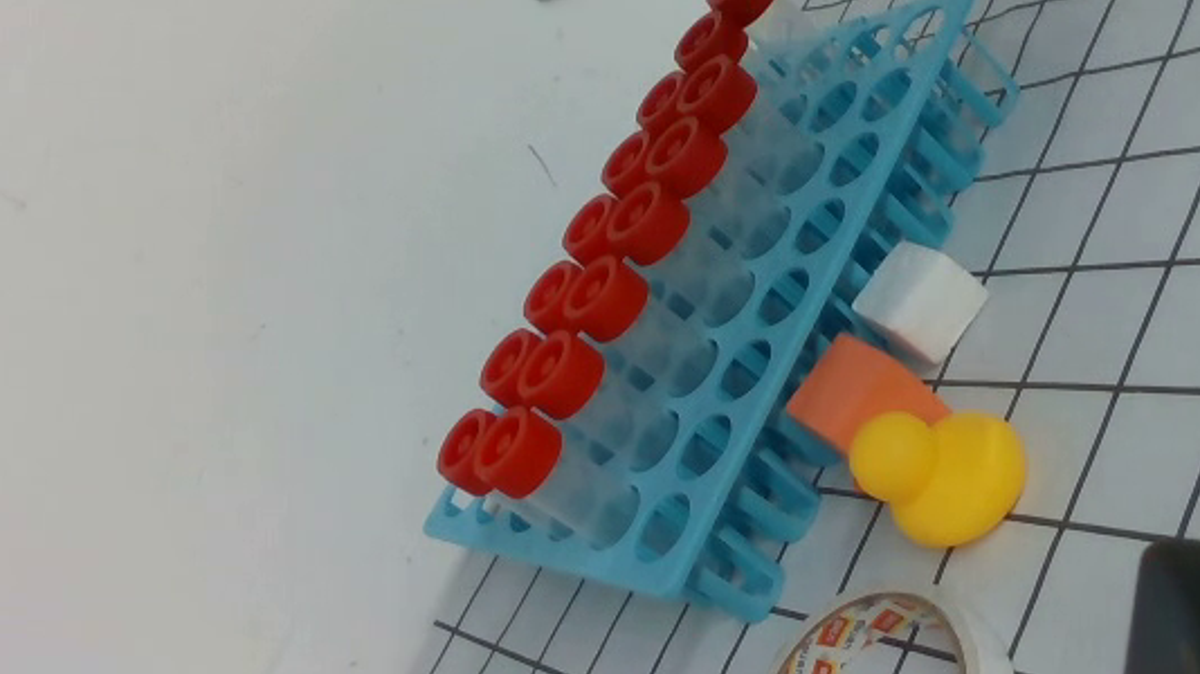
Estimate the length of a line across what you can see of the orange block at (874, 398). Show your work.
True size ≈ 3.5 cm
Edge pixels: (837, 449), (900, 364)
Apparent size = √((900 − 837)² + (449 − 364)²) = 106 px
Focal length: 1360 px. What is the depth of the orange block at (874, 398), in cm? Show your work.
Distance from the camera = focal length × true size / apparent size = 1360 × 3.5 / 106 = 44.9 cm
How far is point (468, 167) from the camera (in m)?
0.683
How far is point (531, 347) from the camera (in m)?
0.499
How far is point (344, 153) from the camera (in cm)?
64.4
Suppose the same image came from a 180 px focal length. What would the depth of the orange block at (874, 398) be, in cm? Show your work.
Distance from the camera = focal length × true size / apparent size = 180 × 3.5 / 106 = 5.9 cm
